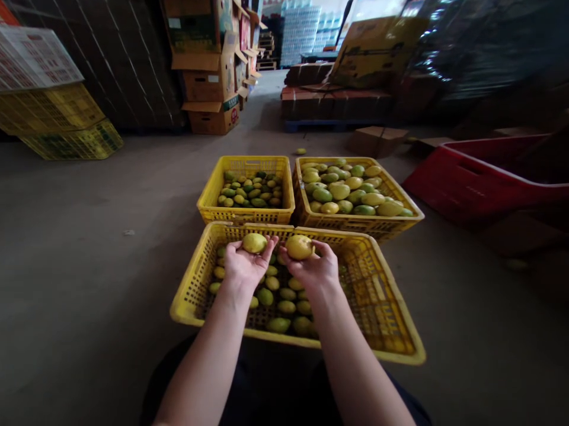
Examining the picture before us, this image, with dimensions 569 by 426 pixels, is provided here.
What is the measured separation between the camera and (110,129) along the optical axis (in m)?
1.21

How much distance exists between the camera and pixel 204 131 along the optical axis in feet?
5.25

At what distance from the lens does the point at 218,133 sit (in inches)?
64.78

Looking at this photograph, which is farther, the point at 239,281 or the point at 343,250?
the point at 343,250

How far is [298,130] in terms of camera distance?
68.87 inches

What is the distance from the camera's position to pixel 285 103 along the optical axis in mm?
1596

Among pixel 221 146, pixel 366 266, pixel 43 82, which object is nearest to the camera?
pixel 366 266

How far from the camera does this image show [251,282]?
0.964 ft

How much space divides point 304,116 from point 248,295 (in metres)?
1.86

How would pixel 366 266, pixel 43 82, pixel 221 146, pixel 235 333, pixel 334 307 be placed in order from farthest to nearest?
pixel 221 146 > pixel 43 82 > pixel 366 266 > pixel 334 307 > pixel 235 333

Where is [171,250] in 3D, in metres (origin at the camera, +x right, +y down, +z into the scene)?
(-0.504, 0.230, 0.754)

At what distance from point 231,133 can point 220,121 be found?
18.5 centimetres

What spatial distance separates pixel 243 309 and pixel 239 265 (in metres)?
0.08

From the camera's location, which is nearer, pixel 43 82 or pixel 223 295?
pixel 223 295

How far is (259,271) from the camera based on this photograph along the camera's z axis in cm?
31.9

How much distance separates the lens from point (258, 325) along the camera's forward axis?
0.60 metres

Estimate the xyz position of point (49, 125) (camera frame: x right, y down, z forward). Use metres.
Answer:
(-1.588, -0.810, 0.887)

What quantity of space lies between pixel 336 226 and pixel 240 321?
0.56 m

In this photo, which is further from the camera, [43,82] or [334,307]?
[43,82]

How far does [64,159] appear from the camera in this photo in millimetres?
1155

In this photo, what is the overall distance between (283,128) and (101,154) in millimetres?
1617

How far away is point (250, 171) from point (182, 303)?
86.3 cm

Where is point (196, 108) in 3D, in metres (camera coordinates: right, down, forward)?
(-0.725, -1.169, 1.399)
